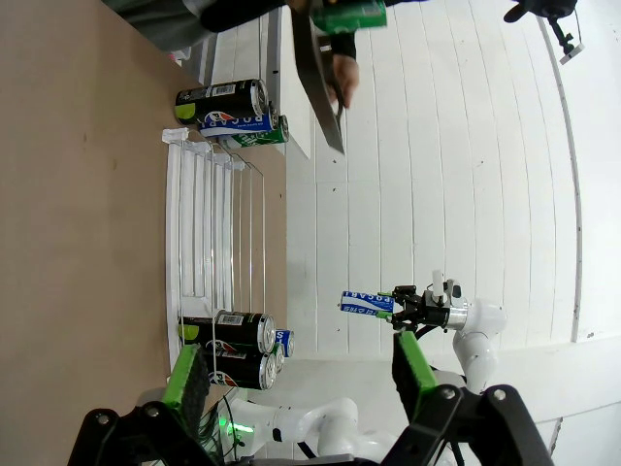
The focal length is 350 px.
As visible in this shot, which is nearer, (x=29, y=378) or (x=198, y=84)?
(x=29, y=378)

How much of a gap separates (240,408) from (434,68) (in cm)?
222.4

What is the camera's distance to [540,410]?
68.91 inches

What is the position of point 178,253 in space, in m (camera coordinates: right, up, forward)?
(-0.192, -0.025, 0.496)

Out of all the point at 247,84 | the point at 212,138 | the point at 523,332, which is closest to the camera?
the point at 247,84

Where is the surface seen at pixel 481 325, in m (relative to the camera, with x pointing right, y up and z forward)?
(0.435, -0.223, 0.792)

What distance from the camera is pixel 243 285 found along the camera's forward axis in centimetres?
77.3

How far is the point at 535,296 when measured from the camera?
191.1cm

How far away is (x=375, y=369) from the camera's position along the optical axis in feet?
6.712

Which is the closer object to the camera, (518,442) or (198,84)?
(518,442)

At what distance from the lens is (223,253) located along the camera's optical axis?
659 mm

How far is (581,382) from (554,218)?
1.147 meters

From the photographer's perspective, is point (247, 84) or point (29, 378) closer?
point (29, 378)

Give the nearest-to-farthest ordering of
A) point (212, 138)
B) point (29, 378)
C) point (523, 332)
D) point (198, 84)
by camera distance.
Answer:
point (29, 378), point (198, 84), point (212, 138), point (523, 332)

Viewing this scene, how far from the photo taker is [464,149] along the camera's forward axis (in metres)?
2.034

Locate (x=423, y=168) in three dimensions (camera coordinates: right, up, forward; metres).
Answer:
(0.714, 0.423, 2.082)

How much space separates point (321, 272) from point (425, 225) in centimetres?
70.2

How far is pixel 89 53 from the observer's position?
29.5 centimetres

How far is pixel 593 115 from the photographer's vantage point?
1.845 m

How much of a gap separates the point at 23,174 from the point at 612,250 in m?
2.854

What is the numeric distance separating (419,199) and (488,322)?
138.4 cm

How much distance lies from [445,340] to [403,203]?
89.3 centimetres

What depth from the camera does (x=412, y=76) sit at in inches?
82.00
